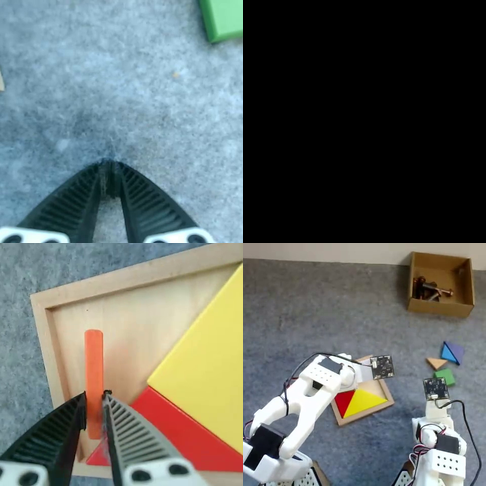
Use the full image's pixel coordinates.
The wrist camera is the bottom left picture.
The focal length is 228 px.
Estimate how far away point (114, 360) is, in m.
0.135
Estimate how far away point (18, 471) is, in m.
0.074
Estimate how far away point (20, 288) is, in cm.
14.9
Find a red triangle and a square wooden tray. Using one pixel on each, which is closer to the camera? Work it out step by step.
Red triangle: pixel (176, 430), depth ≈ 12.5 cm
Square wooden tray: pixel (42, 343), depth ≈ 14.5 cm
Compare the depths: 12.5 < 14.5
Closer: red triangle
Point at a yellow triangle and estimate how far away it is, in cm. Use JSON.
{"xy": [211, 359], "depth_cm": 11.2}
